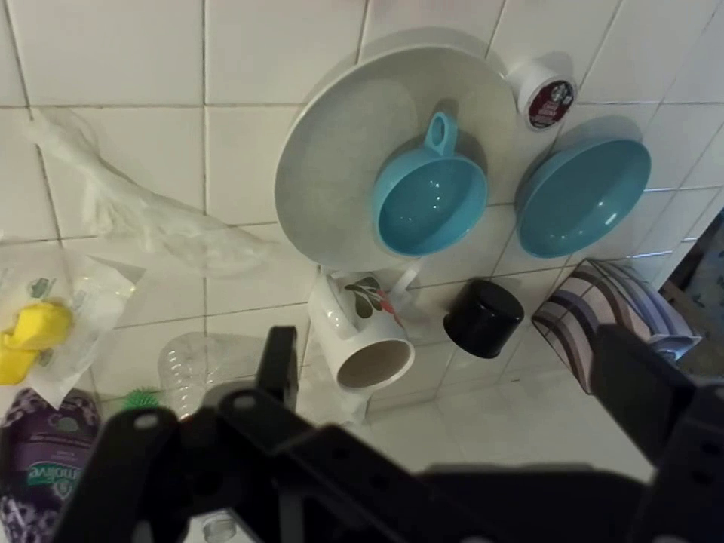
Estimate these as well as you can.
When the blue bowl located at x=582, y=195 and the blue cup located at x=433, y=195 are compared by distance to the camera, the closer is the blue cup.
The estimated depth of the surface at x=311, y=463 from the camera is 8.8 centimeters.
The depth of the patterned mug located at x=368, y=332 is 50.1 centimeters.
With the surface at x=187, y=507 set to zero depth, the surface at x=383, y=313 sits at 41.0 centimeters.
The camera's distance to the pot located at x=483, y=317 comes out to 61.1 centimeters.
